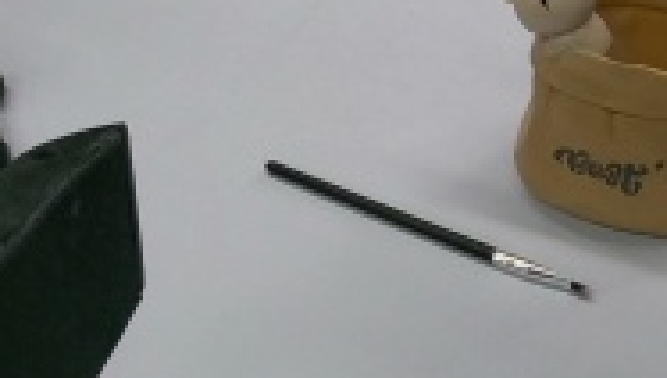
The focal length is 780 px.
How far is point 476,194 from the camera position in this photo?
0.316 m

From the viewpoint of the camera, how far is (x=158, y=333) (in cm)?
29.3

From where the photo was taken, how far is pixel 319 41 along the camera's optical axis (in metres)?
0.427

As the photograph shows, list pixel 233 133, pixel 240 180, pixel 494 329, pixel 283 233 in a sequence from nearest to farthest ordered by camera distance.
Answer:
pixel 494 329 → pixel 283 233 → pixel 240 180 → pixel 233 133

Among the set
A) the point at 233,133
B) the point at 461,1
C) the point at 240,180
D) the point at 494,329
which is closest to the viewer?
the point at 494,329

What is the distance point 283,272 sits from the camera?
11.97 inches

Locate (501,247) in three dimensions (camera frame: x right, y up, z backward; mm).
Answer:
(64, -22, -294)

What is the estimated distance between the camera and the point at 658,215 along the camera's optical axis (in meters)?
0.272

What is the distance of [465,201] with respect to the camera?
1.033 ft

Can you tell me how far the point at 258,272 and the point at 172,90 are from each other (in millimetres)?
147

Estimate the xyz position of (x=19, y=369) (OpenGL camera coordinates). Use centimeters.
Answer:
(-2.8, -1.6, -7.4)

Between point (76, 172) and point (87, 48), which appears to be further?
point (87, 48)

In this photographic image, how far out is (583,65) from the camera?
0.248 metres

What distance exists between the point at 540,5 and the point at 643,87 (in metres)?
0.042

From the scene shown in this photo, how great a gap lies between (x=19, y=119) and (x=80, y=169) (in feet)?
1.175

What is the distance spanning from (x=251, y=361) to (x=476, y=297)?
81 mm

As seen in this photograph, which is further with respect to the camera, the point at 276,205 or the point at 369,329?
the point at 276,205

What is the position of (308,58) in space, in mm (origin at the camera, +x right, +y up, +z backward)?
(-13, 70, -414)

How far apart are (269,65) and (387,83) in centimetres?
7.0

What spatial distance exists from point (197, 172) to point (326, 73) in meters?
0.089

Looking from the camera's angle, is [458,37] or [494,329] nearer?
[494,329]

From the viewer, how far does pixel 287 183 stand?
34.1cm

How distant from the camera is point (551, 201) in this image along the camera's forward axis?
0.295 meters
